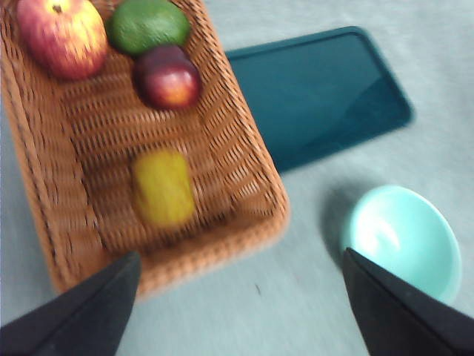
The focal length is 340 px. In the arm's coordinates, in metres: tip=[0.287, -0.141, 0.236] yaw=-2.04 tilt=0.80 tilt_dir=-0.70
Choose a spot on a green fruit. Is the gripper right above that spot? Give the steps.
Green fruit: at (149, 24)
Where the gripper would land: (192, 300)
Offset right in the picture ≈ -0.062 m
Offset up in the picture ≈ 0.246 m
Picture right, in the arm's axes = (cos(yaw), sin(yaw)) = (cos(-2.04), sin(-2.04)) = (-0.452, -0.892)
Picture up, in the arm's axes = (-sin(yaw), cos(yaw)) = (0.892, -0.452)
Move = offset right × picture right + offset up × picture up = -0.062 × (-0.452, -0.892) + 0.246 × (0.892, -0.452) = (0.247, -0.056) m
Target = tip + move = (0.287, -0.141) + (0.247, -0.056) = (0.534, -0.197) m
Length of the move = √(0.247² + (-0.056)²) = 0.253 m
Lined up (within 0.02 m)? 0.253 ≥ 0.02, so no
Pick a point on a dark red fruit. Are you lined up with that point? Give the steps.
Dark red fruit: at (168, 76)
Where the gripper would land: (192, 300)
Offset right in the picture ≈ -0.040 m
Offset up in the picture ≈ 0.189 m
Picture right, in the arm's axes = (cos(yaw), sin(yaw)) = (cos(-2.04), sin(-2.04)) = (-0.452, -0.892)
Picture up, in the arm's axes = (-sin(yaw), cos(yaw)) = (0.892, -0.452)
Move = offset right × picture right + offset up × picture up = -0.040 × (-0.452, -0.892) + 0.189 × (0.892, -0.452) = (0.187, -0.050) m
Target = tip + move = (0.287, -0.141) + (0.187, -0.050) = (0.474, -0.191) m
Length of the move = √(0.187² + (-0.050)²) = 0.194 m
Lined up (within 0.02 m)? 0.194 ≥ 0.02, so no
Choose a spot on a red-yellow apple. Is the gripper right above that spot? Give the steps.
Red-yellow apple: at (63, 35)
Where the gripper would land: (192, 300)
Offset right in the picture ≈ -0.128 m
Offset up in the picture ≈ 0.203 m
Picture right, in the arm's axes = (cos(yaw), sin(yaw)) = (cos(-2.04), sin(-2.04)) = (-0.452, -0.892)
Picture up, in the arm's axes = (-sin(yaw), cos(yaw)) = (0.892, -0.452)
Move = offset right × picture right + offset up × picture up = -0.128 × (-0.452, -0.892) + 0.203 × (0.892, -0.452) = (0.239, 0.022) m
Target = tip + move = (0.287, -0.141) + (0.239, 0.022) = (0.526, -0.119) m
Length of the move = √(0.239² + 0.022²) = 0.240 m
Lined up (within 0.02 m)? 0.240 ≥ 0.02, so no
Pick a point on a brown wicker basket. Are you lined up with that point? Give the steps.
Brown wicker basket: at (244, 159)
Where the gripper would land: (192, 300)
Offset right in the picture ≈ 0.038 m
Offset up in the picture ≈ 0.126 m
Picture right, in the arm's axes = (cos(yaw), sin(yaw)) = (cos(-2.04), sin(-2.04)) = (-0.452, -0.892)
Picture up, in the arm's axes = (-sin(yaw), cos(yaw)) = (0.892, -0.452)
Move = offset right × picture right + offset up × picture up = 0.038 × (-0.452, -0.892) + 0.126 × (0.892, -0.452) = (0.095, -0.091) m
Target = tip + move = (0.287, -0.141) + (0.095, -0.091) = (0.382, -0.232) m
Length of the move = √(0.095² + (-0.091)²) = 0.132 m
Lined up (within 0.02 m)? 0.132 ≥ 0.02, so no
